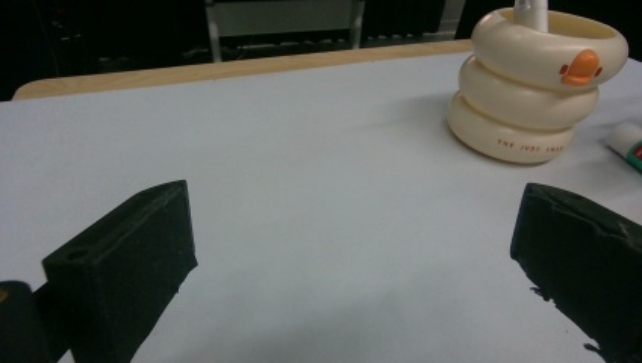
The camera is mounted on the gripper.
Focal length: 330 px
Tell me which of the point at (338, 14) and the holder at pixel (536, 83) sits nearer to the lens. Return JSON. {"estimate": "holder at pixel (536, 83)"}
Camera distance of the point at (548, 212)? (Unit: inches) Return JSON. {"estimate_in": 3.0}
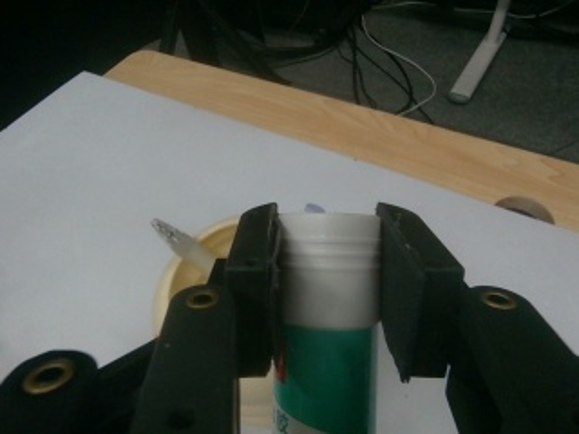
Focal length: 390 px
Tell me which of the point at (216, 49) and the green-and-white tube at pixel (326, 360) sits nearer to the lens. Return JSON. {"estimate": "green-and-white tube at pixel (326, 360)"}
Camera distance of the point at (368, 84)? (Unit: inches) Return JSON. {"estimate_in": 57.7}
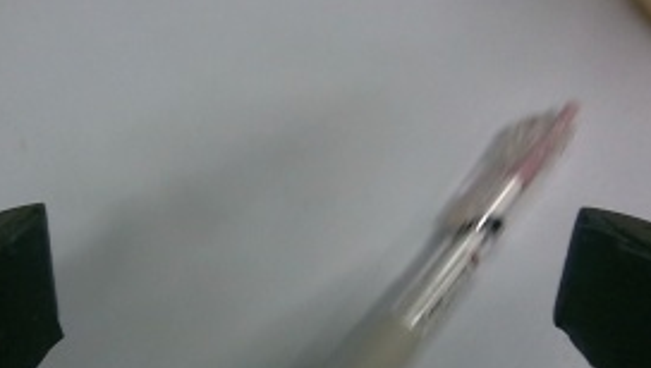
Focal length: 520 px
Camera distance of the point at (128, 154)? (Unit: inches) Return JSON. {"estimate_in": 6.4}
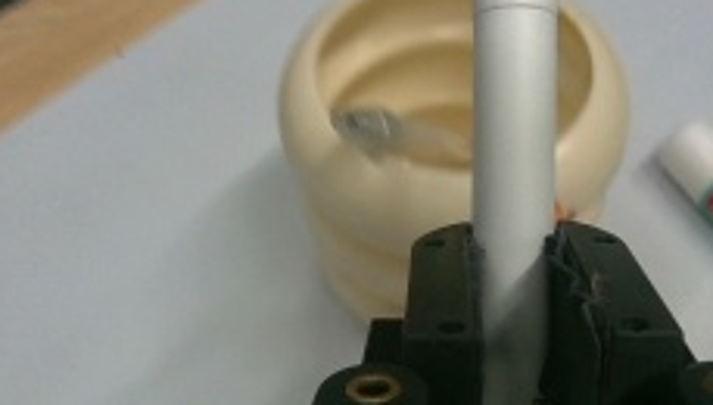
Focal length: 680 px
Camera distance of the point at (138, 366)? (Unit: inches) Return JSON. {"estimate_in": 10.2}
